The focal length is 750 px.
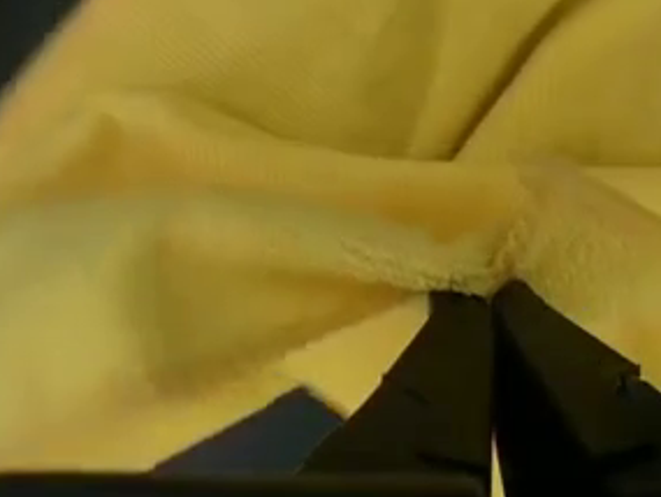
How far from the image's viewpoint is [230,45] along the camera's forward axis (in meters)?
0.166

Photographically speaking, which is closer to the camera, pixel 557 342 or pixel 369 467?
pixel 369 467

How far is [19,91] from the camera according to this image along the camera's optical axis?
0.186 meters

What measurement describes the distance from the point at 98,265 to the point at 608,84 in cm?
11.4

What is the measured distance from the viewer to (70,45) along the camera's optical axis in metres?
0.177

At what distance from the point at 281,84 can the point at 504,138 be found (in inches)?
2.01

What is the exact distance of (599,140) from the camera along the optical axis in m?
0.160

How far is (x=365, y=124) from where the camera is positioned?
0.172 meters

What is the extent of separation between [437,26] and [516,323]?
0.303 feet

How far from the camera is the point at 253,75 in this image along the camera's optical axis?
169 mm

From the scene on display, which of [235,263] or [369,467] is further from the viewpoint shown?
[235,263]

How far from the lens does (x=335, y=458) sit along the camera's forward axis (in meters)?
0.062

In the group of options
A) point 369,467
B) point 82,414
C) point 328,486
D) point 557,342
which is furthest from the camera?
point 82,414

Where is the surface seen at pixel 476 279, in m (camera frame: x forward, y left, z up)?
(0.112, -0.022, -0.005)

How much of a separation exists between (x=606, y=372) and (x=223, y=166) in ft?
0.351

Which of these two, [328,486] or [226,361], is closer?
[328,486]

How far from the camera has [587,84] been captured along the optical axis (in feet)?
0.509

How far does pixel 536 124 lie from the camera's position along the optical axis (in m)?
0.158

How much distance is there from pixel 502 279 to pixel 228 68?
0.285ft

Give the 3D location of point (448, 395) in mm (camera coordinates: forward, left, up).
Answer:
(71, -11, -14)

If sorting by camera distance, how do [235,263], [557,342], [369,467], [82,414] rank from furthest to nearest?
1. [82,414]
2. [235,263]
3. [557,342]
4. [369,467]

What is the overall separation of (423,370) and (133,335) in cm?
9.8

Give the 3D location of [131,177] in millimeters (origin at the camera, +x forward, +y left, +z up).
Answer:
(174, 44, 16)
